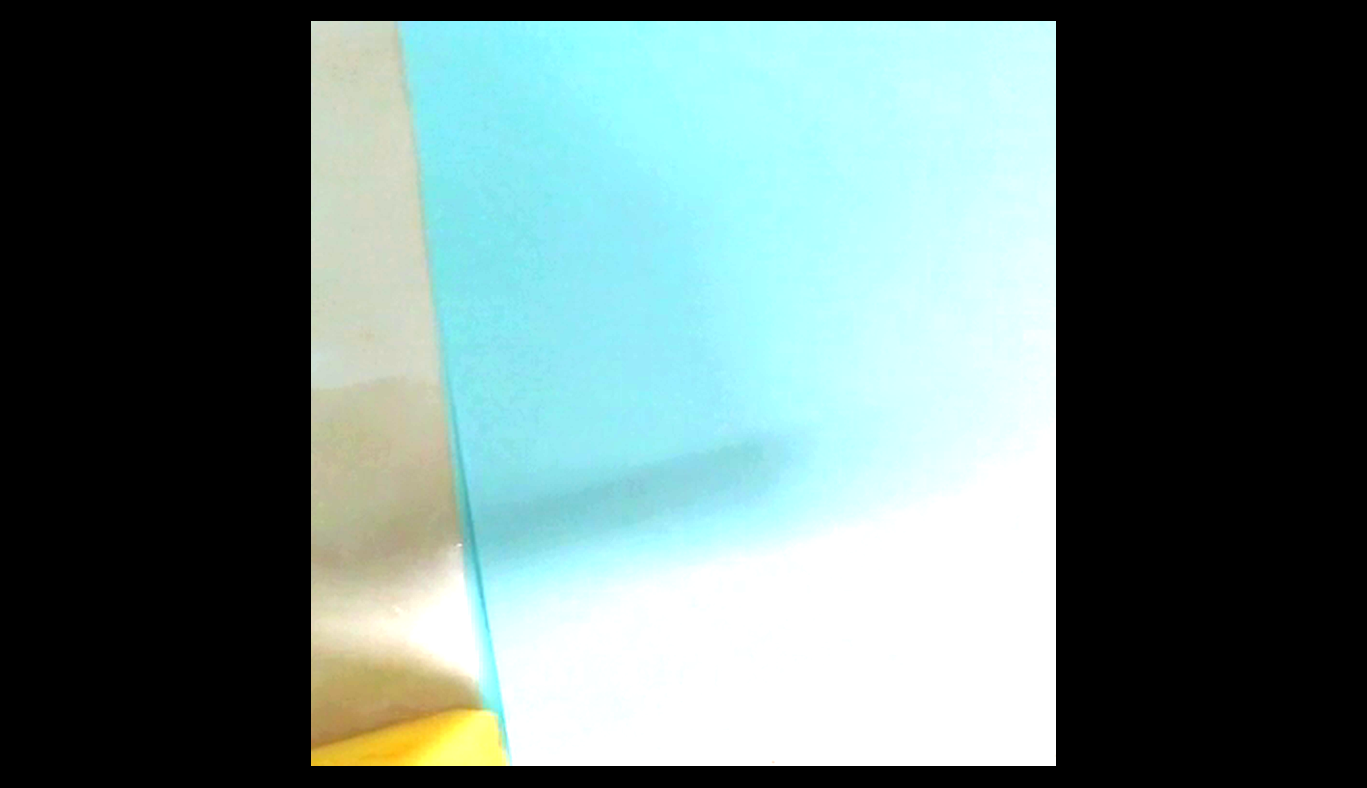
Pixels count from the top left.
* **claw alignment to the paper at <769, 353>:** 4 mm left, then 44 mm up.
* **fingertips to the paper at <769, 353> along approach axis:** 23 mm.
